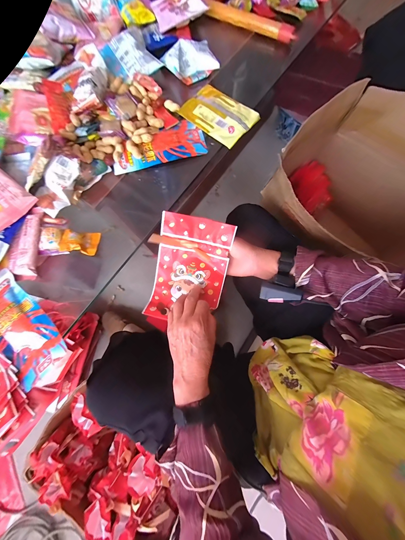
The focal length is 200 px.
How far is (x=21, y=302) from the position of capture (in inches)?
13.69

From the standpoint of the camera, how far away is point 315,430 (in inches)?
8.83

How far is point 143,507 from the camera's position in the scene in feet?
1.633

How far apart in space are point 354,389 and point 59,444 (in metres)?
0.608

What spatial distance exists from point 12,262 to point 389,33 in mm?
936

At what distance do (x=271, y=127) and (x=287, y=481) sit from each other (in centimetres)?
112.2

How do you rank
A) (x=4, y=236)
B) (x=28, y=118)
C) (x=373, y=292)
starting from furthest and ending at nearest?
(x=28, y=118) > (x=4, y=236) > (x=373, y=292)

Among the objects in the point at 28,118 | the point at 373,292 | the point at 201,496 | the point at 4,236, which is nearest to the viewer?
the point at 201,496

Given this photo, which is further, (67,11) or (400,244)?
(400,244)

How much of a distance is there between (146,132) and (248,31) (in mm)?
360

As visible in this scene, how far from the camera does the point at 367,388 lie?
21.3 centimetres

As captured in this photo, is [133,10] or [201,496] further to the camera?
[133,10]

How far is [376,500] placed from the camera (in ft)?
0.535

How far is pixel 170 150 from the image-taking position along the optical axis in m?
0.407

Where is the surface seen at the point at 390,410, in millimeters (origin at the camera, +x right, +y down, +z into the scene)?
(177, 133, 188)

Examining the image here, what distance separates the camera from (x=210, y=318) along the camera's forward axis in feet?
1.177

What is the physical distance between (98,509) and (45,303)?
0.614 m

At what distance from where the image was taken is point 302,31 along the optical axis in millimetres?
919

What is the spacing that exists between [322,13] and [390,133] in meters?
0.738

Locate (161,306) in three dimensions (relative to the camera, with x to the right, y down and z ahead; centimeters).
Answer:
(-8.6, 7.6, 42.1)

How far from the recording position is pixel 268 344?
41.7cm

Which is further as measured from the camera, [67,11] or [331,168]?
[331,168]

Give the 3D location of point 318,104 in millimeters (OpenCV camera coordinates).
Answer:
(414, -590, 712)
